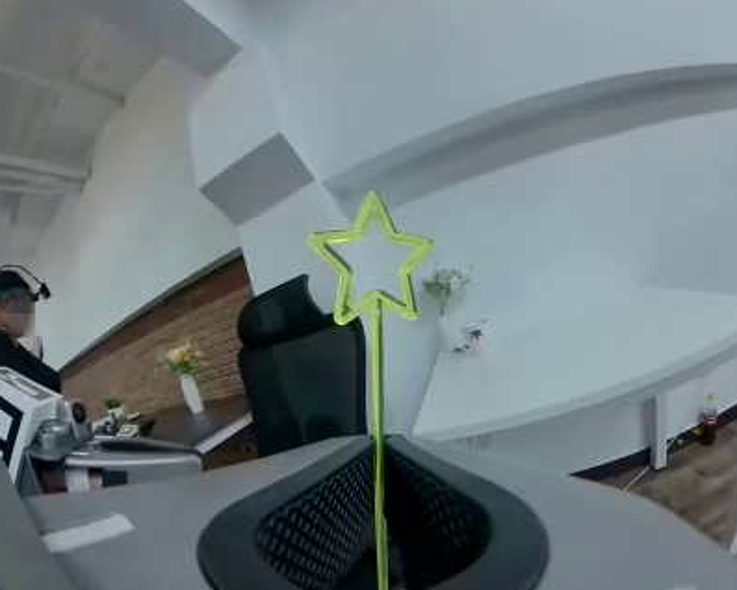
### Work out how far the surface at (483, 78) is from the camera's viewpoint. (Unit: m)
0.765 m

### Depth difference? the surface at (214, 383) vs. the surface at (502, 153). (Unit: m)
0.554 m

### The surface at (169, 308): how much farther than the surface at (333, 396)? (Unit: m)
0.789 m

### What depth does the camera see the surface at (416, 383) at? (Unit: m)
1.057 m

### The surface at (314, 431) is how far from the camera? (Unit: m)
0.769 m

